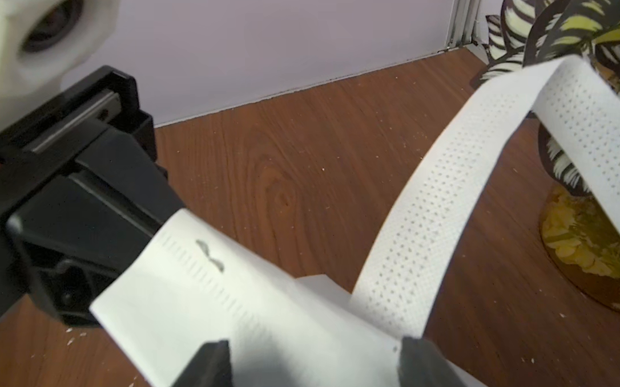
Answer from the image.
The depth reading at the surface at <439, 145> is thirteen centimetres.
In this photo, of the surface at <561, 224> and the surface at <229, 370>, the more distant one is the surface at <561, 224>.
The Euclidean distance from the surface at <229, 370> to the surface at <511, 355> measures thirty-two centimetres.
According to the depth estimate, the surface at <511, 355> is thirty-five centimetres from the camera.
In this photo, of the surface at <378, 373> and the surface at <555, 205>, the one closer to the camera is the surface at <378, 373>.
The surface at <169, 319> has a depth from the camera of eleven centimetres.
